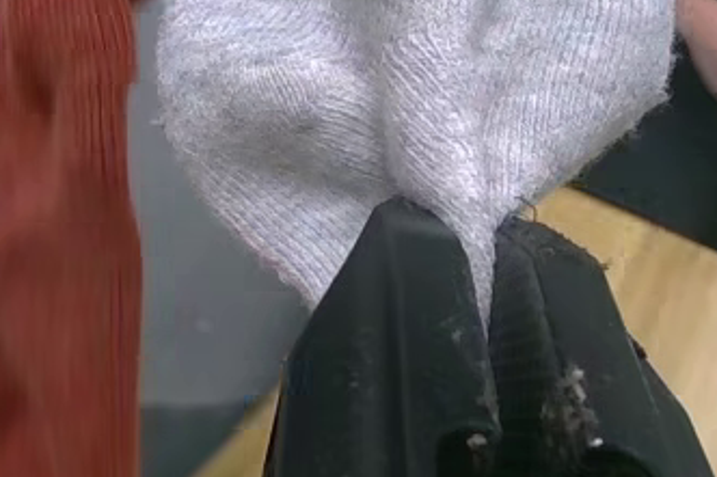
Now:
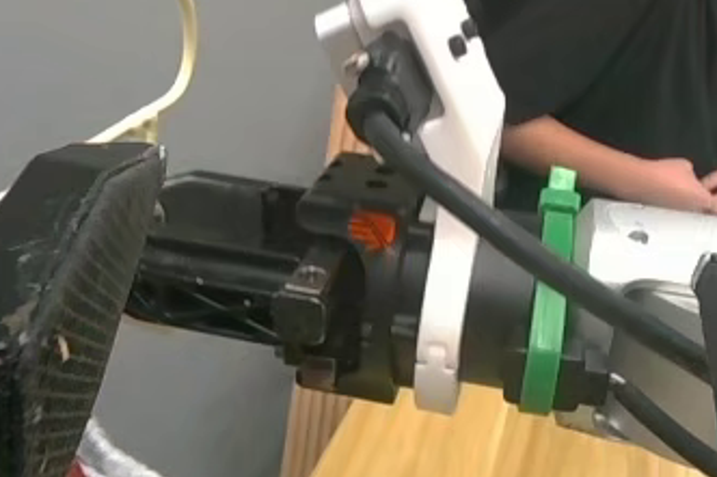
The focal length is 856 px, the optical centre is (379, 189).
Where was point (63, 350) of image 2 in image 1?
on the gripper
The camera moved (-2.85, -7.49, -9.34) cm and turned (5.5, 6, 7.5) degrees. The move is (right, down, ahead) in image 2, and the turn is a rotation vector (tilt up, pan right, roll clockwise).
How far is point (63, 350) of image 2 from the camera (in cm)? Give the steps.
Match in image 1: it moves with the camera, so can't triangulate
Depth by eye ≈ 6.8 cm
